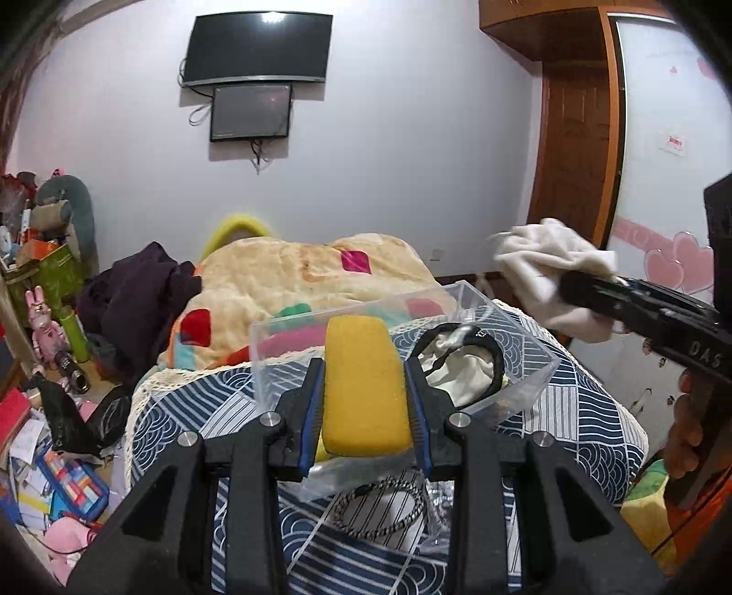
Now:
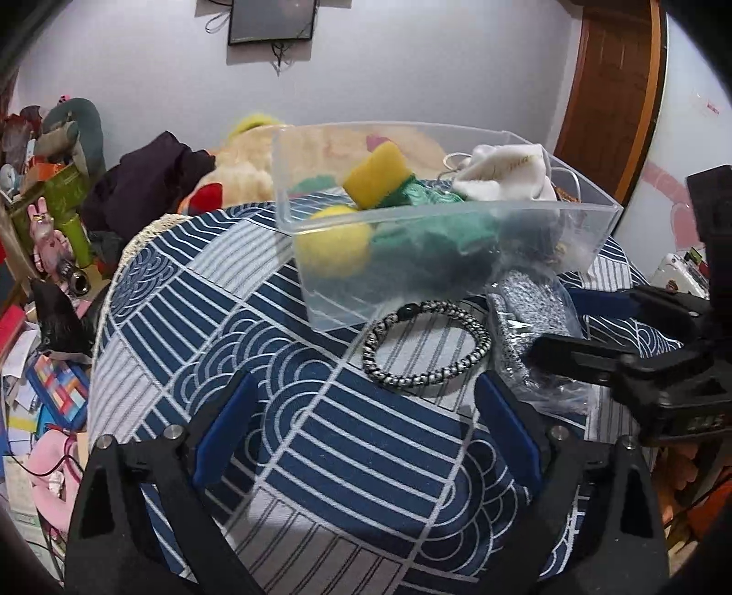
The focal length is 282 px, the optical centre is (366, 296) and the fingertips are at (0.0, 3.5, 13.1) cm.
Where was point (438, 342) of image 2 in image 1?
[387, 504]
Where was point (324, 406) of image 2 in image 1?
[311, 548]
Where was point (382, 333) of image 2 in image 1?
[347, 502]
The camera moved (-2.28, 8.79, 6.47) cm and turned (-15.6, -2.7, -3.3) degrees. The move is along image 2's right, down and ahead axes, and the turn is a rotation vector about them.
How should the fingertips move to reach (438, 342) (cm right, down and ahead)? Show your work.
Same point in image 1: (387, 504)
Lens distortion: too large to triangulate
Estimated depth ≈ 15.3 cm
Right of the camera = (x - centre x) · depth / focal length = (438 - 366) · 15.3 / 282 = 3.9 cm
Down from the camera = (y - centre y) · depth / focal length = (342 - 296) · 15.3 / 282 = 2.5 cm
Offset = (right, down, depth) - fingertips = (3.9, 2.5, 15.3) - (0.0, 3.5, 13.1) = (3.9, -1.0, 2.2) cm
If I closed now, would that point be between the fingertips? no
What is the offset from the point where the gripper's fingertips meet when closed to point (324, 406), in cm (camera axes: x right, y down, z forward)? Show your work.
Same point in image 1: (311, 548)
Lens distortion: too large to triangulate
Estimated depth ≈ 12.6 cm
Right of the camera ≈ -2.0 cm
Down from the camera ≈ 5.3 cm
Offset = (right, down, depth) - fingertips = (-2.0, 5.3, 12.6) - (0.0, 3.5, 13.1) = (-2.0, 1.8, -0.5) cm
If I closed now, would that point be between the fingertips? maybe
